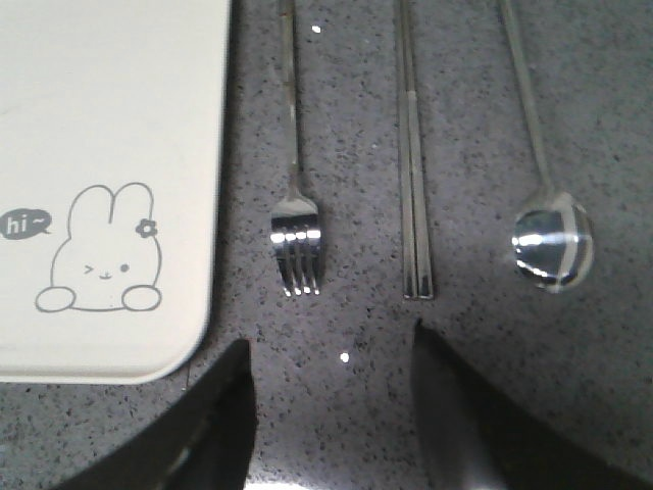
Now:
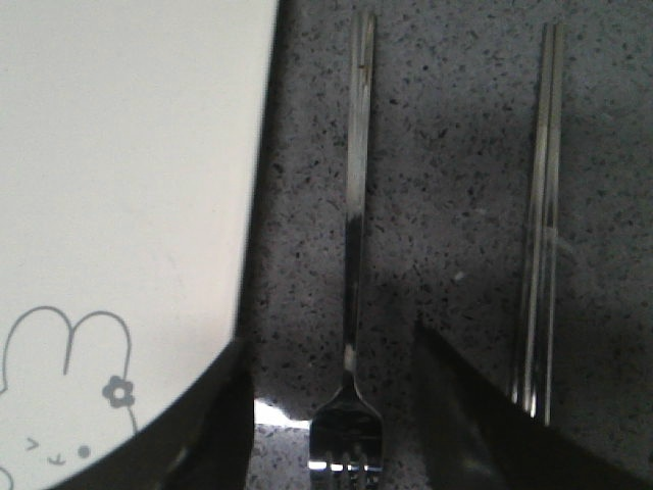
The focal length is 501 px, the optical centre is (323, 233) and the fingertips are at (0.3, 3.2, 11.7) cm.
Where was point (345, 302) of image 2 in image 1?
[291, 156]
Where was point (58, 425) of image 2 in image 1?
[106, 254]
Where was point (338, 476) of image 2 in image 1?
[292, 247]
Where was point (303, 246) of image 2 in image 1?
[261, 129]
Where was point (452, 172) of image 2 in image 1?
[349, 73]
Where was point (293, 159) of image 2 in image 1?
[250, 81]
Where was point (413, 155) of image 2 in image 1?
[325, 68]
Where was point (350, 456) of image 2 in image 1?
[297, 227]
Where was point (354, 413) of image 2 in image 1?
[299, 210]
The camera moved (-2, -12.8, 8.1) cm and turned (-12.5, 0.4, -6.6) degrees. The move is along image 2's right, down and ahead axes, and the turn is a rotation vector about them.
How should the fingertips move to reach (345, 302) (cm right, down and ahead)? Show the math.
Same point in image 1: (291, 156)
Lens distortion: small
With the camera's turn undone = (291, 156) rotated by (12.5, -0.4, 6.6) degrees = (302, 35)
Disparity in y = 35 − 302 = -267 px
Pixels from centre = 35 − 233 = -198 px
Depth = (focal length × move down − pixels from centre × move ahead) / disparity = (501 × (-12.8) − (-198) × 8.1) / (-267) = (-6412.8 − (-1603.8)) / (-267) = -4809 / (-267) = 18.0 cm
Right of the camera = (x − centre x) × depth / focal length = (345 − 323) × 18.0 / 501 = 0.8 cm
Down from the camera = (y − centre y) × depth / focal length = (302 − 233) × 18.0 / 501 = 2.5 cm
Offset = (right, down, depth) − fingertips = (0.8, 2.5, 18.0) − (0.3, 3.2, 11.7) = (0.5, -0.7, 6.3) cm
Would closing now pinch that exact spot? no
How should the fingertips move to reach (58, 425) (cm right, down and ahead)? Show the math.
Same point in image 1: (106, 254)
Lens distortion: small
With the camera's turn undone = (106, 254) rotated by (12.5, -0.4, 6.6) degrees = (103, 118)
Disparity in y = 118 − 425 = -307 px
Pixels from centre = 118 − 233 = -115 px
Depth = (focal length × move down − pixels from centre × move ahead) / disparity = (501 × (-12.8) − (-115) × 8.1) / (-307) = (-6412.8 − (-931.5)) / (-307) = -5481.3 / (-307) = 17.9 cm
Right of the camera ≈ -9.3 cm
Down from the camera ≈ 6.8 cm
Offset = (right, down, depth) − fingertips = (-9.3, 6.8, 17.9) − (0.3, 3.2, 11.7) = (-9.6, 3.6, 6.2) cm
Would closing now pinch that exact spot? no
